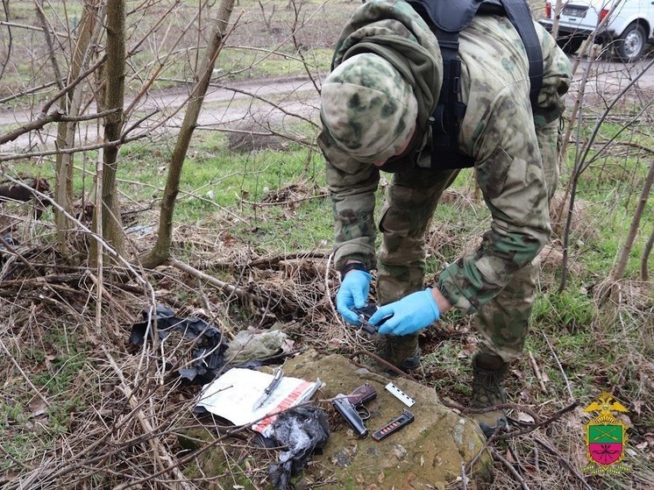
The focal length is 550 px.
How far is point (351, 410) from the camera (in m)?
2.344
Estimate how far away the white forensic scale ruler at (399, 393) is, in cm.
240.8
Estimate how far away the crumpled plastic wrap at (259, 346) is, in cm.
289.0
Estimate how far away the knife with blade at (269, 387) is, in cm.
241.6
